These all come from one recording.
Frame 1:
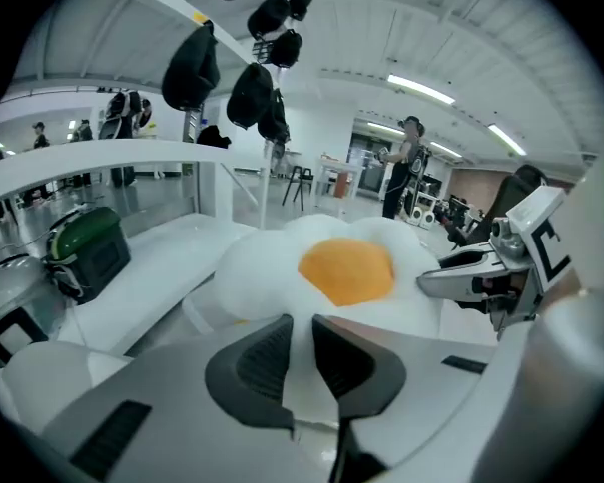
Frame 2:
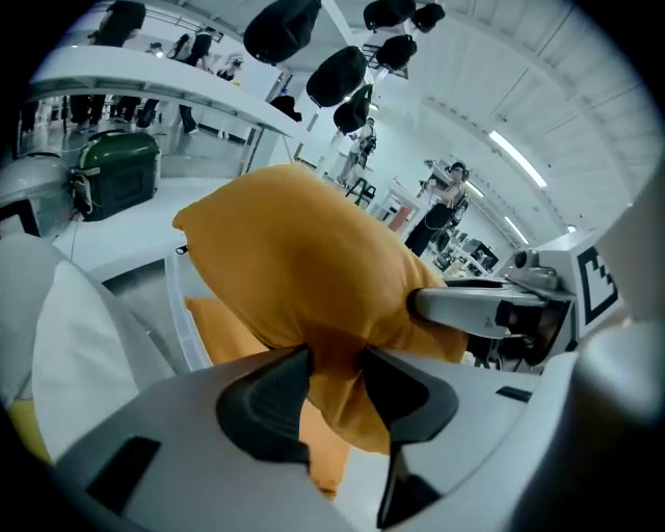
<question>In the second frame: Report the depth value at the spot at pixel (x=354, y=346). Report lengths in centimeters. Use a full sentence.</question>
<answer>From where the picture was taken, the spot at pixel (x=354, y=346) is about 9.3cm away.</answer>
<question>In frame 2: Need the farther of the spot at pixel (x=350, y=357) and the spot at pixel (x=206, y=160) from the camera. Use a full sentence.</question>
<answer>Of the spot at pixel (x=350, y=357) and the spot at pixel (x=206, y=160), the one farther from the camera is the spot at pixel (x=206, y=160).</answer>
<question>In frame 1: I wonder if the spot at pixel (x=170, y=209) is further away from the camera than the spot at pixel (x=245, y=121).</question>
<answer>yep</answer>
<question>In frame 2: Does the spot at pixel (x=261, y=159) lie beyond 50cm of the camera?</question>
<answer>yep</answer>
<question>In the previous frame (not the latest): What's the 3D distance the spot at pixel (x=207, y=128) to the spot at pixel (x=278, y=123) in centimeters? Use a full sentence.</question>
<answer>The straight-line distance between the spot at pixel (x=207, y=128) and the spot at pixel (x=278, y=123) is 37.2cm.</answer>
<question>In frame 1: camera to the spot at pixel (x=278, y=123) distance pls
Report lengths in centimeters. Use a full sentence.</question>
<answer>The spot at pixel (x=278, y=123) sits 62.8cm from the camera.</answer>
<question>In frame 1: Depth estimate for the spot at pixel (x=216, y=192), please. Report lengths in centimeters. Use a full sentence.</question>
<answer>The estimated depth of the spot at pixel (x=216, y=192) from the camera is 99.8cm.</answer>
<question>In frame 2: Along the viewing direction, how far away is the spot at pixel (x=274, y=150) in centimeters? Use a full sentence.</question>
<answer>The estimated depth of the spot at pixel (x=274, y=150) from the camera is 85.3cm.</answer>
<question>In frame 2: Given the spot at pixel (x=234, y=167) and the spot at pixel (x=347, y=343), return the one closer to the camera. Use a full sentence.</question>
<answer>Between the spot at pixel (x=234, y=167) and the spot at pixel (x=347, y=343), the lens is nearest to the spot at pixel (x=347, y=343).</answer>
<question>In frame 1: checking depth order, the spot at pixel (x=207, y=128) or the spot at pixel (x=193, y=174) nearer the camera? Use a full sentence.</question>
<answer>Checking the spot at pixel (x=207, y=128) against the spot at pixel (x=193, y=174), the one with less depth is the spot at pixel (x=207, y=128).</answer>
